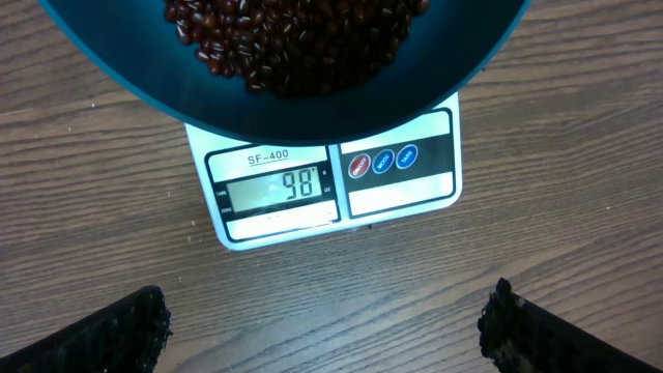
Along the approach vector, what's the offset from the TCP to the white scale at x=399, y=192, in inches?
4.4 inches.
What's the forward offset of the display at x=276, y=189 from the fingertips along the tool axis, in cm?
10.3 centimeters.
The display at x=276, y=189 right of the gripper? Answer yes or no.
No.
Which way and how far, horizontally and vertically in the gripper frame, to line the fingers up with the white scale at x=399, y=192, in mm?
Right: 41 millimeters, then down: 20 millimeters.
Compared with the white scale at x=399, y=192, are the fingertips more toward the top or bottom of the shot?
Bottom.
